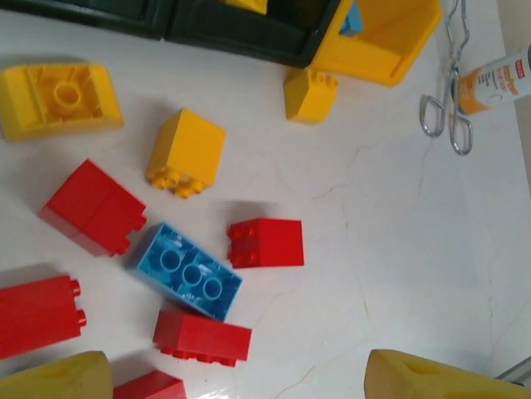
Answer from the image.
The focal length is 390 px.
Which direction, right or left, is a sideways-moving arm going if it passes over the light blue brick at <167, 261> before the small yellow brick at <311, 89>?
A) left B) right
B) right
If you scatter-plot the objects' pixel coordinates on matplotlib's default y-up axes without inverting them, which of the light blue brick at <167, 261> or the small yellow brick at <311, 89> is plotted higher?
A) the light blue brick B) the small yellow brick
A) the light blue brick
